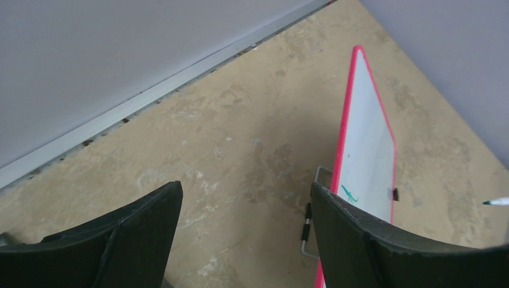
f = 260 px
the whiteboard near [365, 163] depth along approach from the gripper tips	4.7 inches.
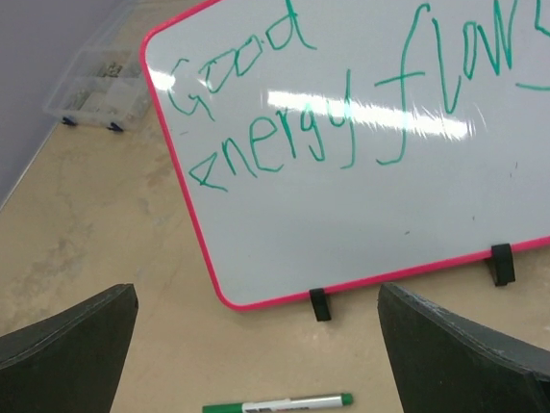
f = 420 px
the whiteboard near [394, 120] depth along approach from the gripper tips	8.1 inches.
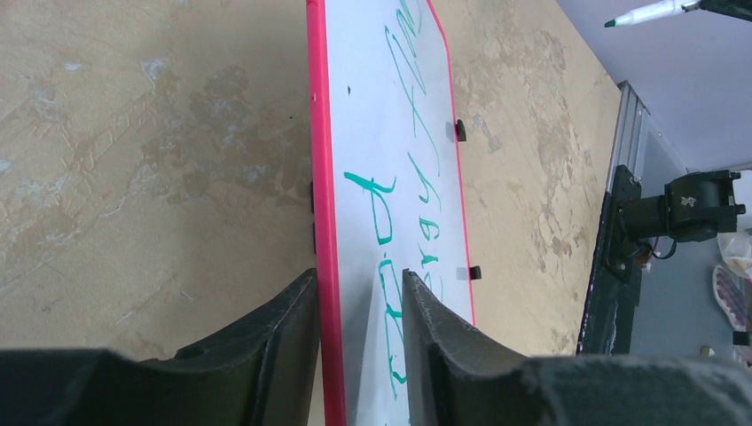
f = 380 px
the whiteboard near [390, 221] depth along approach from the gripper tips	1.7 inches.
